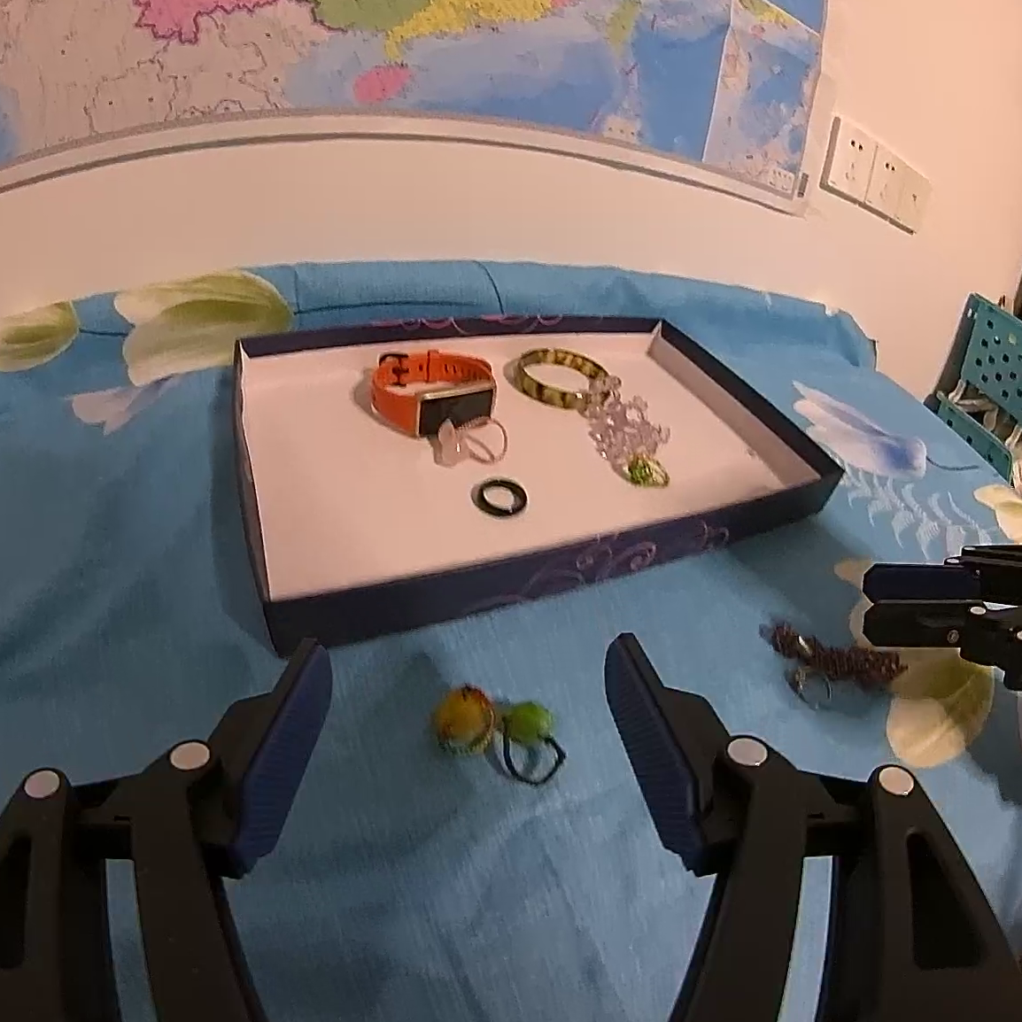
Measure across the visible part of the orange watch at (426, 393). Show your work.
True size ≈ 6.2 cm
Endpoints: (371, 393), (495, 393)
Size in pixels = 495 - 371 = 124 px
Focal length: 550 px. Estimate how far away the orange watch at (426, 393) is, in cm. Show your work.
Distance from the camera = focal length * true size / size in pixels = 550 * 6.2 / 124 = 27.5 cm
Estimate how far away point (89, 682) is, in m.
0.145
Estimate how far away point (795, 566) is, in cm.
23.3
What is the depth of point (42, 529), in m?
0.187
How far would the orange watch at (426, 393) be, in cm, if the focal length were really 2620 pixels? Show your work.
Distance from the camera = focal length * true size / size in pixels = 2620 * 6.2 / 124 = 131.0 cm
